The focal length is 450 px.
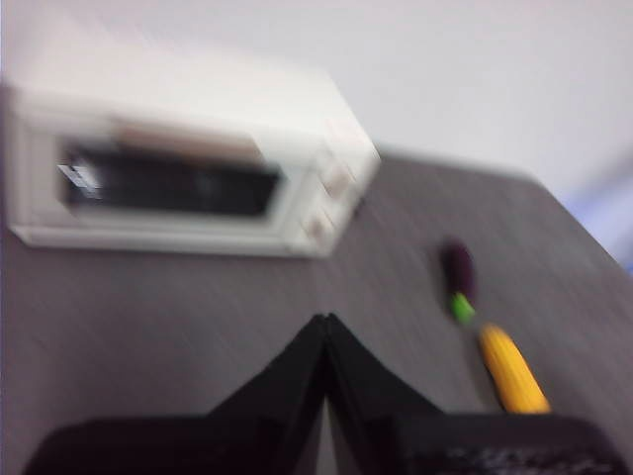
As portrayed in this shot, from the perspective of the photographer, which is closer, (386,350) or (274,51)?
(386,350)

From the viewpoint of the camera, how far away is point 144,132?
41.7 cm

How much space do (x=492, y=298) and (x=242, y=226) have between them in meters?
0.419

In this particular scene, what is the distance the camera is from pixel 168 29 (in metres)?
0.741

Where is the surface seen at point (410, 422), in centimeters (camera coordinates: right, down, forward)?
(1.1, 2.3, 5.6)

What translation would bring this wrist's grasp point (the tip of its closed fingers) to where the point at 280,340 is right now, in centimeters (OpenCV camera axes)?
(-5.2, 8.9, 39.6)

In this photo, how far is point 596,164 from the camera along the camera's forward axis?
1200 mm

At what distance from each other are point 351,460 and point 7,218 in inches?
22.56

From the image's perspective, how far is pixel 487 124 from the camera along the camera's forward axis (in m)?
1.027

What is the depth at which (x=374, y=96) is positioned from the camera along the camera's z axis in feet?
3.009

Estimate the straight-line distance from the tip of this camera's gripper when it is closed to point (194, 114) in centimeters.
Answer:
36.3

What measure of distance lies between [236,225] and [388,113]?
0.529 m

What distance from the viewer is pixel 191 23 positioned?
2.438ft

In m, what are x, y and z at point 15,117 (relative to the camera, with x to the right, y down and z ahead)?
(-0.261, -0.102, 0.380)

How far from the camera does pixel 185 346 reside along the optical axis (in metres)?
0.472

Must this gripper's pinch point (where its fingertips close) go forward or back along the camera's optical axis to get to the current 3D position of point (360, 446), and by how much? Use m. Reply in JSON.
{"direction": "back", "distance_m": 0.047}

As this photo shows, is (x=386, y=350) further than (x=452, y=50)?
No

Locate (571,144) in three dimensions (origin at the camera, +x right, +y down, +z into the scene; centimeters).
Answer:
(61.8, -23.3, 112.9)

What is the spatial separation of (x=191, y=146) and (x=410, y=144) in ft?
2.239

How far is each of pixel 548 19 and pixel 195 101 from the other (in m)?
0.761

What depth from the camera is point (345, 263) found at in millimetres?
660

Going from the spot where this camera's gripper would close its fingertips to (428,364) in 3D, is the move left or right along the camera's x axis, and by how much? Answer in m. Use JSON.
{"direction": "right", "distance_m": 0.132}

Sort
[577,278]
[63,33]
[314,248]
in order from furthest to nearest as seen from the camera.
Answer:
[577,278] → [314,248] → [63,33]

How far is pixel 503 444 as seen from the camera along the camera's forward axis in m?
0.052

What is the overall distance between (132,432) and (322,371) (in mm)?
61

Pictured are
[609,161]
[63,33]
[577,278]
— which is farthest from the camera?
[609,161]

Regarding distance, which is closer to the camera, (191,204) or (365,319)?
(191,204)
